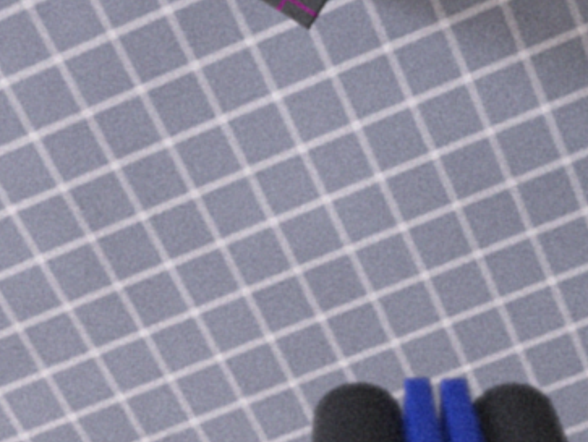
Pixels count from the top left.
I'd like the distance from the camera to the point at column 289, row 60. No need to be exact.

306 millimeters

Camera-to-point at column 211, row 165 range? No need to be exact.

319 millimeters

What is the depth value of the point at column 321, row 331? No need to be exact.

339 millimeters

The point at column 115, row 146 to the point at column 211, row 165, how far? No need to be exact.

30 millimeters

